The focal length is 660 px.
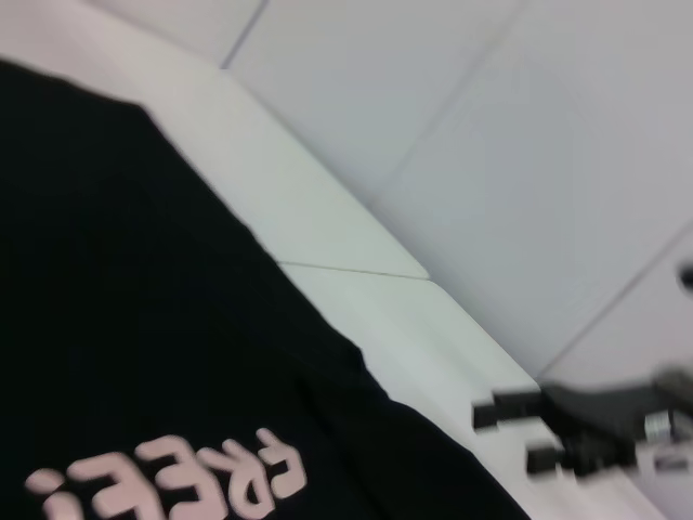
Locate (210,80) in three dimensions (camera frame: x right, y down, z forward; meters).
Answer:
(-0.204, -0.292, 1.056)

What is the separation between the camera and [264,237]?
681 mm

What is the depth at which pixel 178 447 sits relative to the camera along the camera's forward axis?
344 mm

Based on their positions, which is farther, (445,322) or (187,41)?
(187,41)

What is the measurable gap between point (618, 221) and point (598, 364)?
0.640ft

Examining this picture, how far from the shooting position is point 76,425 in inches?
12.40

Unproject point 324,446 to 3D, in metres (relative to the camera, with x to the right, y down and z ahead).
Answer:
(-0.010, 0.121, 0.436)

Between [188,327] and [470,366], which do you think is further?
[470,366]

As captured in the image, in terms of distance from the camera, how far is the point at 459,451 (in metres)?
0.565

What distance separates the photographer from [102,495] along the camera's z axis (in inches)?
11.40

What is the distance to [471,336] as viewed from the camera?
89.4 centimetres

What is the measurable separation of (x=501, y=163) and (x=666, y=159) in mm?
214

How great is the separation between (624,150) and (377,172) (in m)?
0.366

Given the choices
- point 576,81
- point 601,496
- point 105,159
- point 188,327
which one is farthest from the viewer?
point 576,81

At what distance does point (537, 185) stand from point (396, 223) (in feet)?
0.734

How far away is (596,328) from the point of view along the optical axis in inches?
35.61

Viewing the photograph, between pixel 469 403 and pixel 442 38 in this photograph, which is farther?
pixel 442 38

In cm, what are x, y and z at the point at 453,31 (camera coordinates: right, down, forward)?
(17.2, -35.1, 100.2)

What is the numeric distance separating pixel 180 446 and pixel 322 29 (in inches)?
35.42

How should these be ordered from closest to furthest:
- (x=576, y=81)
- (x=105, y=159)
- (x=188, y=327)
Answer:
(x=188, y=327), (x=105, y=159), (x=576, y=81)

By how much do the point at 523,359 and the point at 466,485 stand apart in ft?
1.509

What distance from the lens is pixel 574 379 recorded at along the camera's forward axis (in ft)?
3.003

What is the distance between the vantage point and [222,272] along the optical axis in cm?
54.9
